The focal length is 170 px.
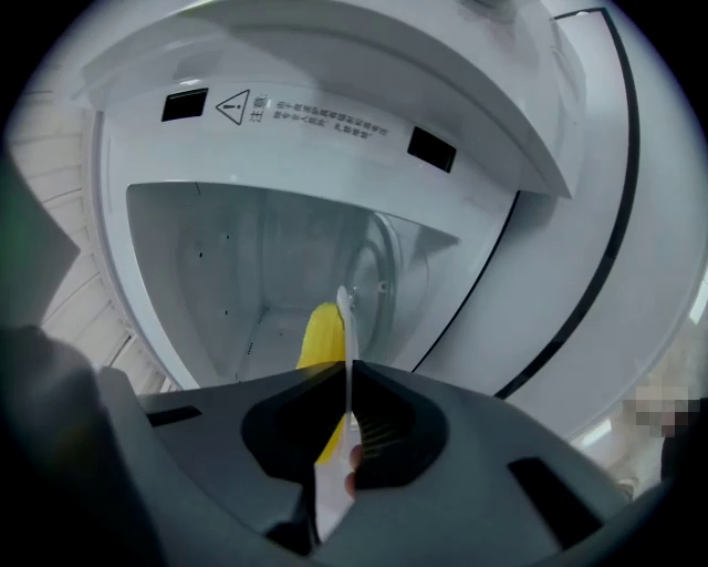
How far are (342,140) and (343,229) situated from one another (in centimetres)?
28.3

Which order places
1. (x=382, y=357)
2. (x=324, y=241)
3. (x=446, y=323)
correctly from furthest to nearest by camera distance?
(x=324, y=241) > (x=382, y=357) > (x=446, y=323)

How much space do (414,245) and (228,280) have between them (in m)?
0.267

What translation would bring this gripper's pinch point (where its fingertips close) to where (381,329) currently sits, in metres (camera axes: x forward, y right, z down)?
(0.058, 0.035, -0.005)

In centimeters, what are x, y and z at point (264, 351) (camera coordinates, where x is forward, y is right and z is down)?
(28.8, -17.1, 13.6)

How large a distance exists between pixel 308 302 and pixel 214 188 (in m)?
0.310

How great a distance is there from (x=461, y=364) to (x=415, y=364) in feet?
0.138

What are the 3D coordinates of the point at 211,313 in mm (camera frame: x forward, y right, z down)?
(181, -187, 43)

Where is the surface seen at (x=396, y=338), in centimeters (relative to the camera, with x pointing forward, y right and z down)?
(13.9, 3.8, 5.0)

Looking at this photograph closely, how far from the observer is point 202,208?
0.146 meters

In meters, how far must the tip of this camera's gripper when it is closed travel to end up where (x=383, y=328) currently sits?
0.066

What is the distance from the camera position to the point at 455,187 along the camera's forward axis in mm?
67

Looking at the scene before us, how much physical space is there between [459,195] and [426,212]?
0.067ft

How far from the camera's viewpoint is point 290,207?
29.2 centimetres

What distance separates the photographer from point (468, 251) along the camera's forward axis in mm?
89

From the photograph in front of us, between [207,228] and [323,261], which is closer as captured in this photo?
[207,228]

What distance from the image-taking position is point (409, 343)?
5.16 inches

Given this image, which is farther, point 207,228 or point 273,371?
point 273,371

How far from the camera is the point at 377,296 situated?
7.29 inches

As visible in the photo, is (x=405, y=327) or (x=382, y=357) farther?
(x=382, y=357)

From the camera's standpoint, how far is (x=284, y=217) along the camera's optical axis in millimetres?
300

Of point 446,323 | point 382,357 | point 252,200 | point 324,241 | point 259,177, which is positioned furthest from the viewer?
point 324,241

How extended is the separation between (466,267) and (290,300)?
384mm

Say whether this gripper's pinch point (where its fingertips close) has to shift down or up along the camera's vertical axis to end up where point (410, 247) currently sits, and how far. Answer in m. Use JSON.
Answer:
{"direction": "up", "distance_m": 0.080}

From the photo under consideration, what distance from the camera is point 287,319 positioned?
1.250ft

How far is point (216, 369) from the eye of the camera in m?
0.162

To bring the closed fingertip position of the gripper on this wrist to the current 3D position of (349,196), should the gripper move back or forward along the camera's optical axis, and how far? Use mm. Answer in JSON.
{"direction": "back", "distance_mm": 42}
